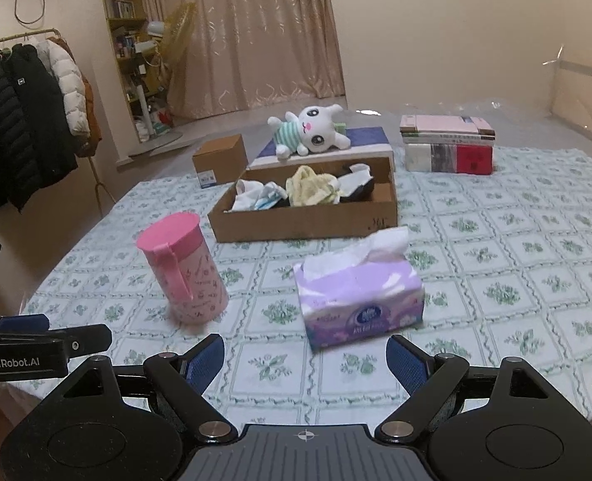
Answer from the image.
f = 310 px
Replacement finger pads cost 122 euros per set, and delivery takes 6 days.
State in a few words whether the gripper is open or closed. The gripper is open.
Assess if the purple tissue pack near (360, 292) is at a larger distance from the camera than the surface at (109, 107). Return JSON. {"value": false}
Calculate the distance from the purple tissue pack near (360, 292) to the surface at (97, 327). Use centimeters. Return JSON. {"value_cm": 24.4}
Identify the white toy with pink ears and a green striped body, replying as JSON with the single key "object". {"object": "plush toy"}
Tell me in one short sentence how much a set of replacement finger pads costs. A set of replacement finger pads costs 122 euros.
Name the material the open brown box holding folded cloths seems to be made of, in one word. Cardboard
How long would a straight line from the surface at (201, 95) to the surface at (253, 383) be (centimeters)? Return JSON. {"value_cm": 242.3}
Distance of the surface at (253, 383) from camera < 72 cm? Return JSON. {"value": true}
